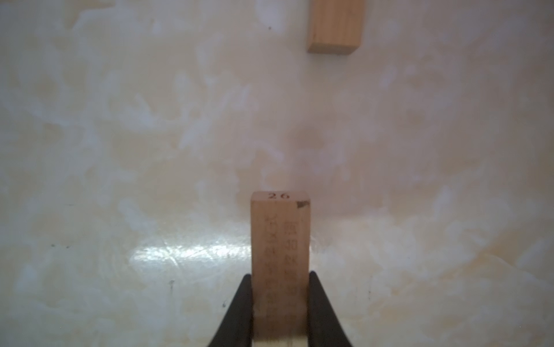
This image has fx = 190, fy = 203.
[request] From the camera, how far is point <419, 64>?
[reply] 4.4 in
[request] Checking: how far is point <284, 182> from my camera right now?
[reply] 4.8 in
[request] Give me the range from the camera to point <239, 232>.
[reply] 5.0 in
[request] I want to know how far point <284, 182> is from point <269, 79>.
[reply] 2.2 in
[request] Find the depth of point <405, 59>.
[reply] 4.3 in
